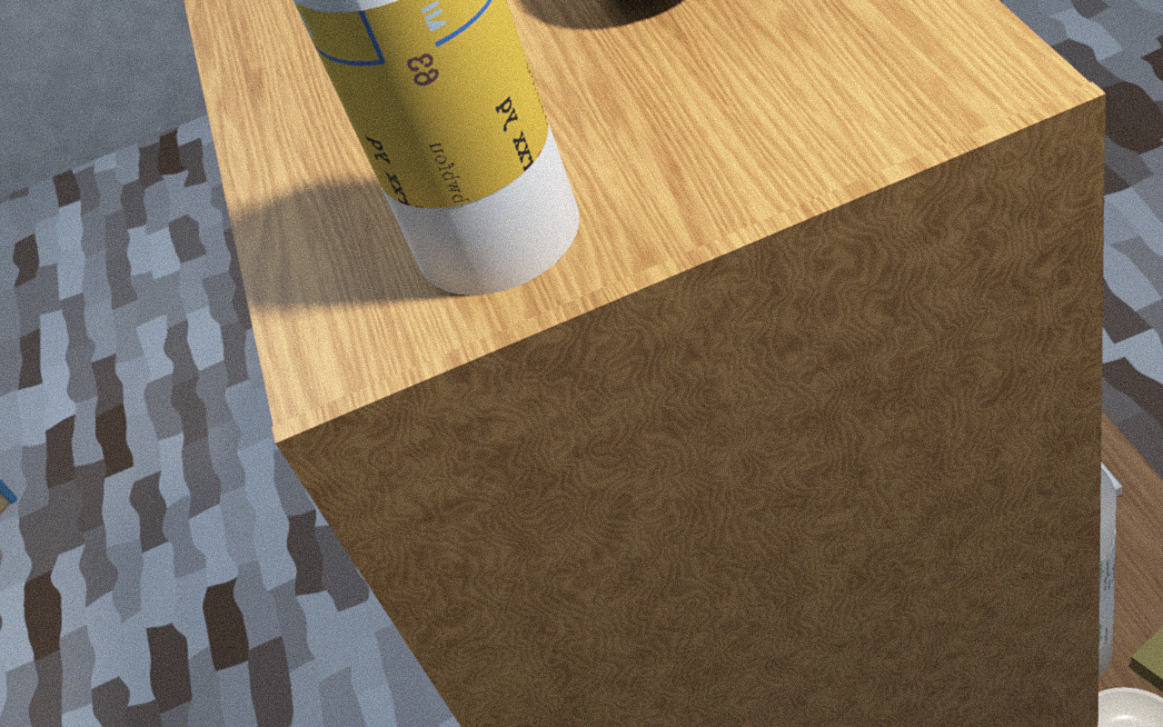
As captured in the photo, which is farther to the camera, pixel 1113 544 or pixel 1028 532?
pixel 1113 544

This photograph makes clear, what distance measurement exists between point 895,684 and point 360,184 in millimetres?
352

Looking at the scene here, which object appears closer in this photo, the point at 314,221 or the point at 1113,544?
the point at 314,221

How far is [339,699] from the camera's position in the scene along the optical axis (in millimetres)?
2315

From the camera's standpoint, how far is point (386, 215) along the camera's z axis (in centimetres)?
52.1

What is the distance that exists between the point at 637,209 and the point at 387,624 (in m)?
2.00

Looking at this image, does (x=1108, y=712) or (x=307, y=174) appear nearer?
(x=307, y=174)

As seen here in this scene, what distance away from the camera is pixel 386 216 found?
521 mm

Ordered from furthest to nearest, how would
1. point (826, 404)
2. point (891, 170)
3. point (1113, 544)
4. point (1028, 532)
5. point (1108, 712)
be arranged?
point (1108, 712)
point (1113, 544)
point (1028, 532)
point (826, 404)
point (891, 170)

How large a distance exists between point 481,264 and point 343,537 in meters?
0.11

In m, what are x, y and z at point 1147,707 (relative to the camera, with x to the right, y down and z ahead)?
(0.398, 0.242, 0.991)

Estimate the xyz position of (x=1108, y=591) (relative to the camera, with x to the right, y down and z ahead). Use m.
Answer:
(0.357, 0.154, 0.954)

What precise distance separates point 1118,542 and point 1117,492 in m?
0.04

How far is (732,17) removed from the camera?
54.9cm

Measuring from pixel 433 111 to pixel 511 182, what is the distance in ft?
0.13

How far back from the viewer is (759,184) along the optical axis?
1.574ft

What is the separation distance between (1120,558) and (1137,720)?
139 millimetres

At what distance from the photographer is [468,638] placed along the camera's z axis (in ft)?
1.81

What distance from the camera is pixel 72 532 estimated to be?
8.983 feet

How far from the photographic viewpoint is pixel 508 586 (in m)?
0.54

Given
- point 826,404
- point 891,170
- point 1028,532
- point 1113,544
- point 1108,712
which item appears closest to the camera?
point 891,170

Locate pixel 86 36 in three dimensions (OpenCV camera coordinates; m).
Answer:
(-1.200, -0.792, 3.414)

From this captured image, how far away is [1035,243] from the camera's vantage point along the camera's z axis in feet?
1.65
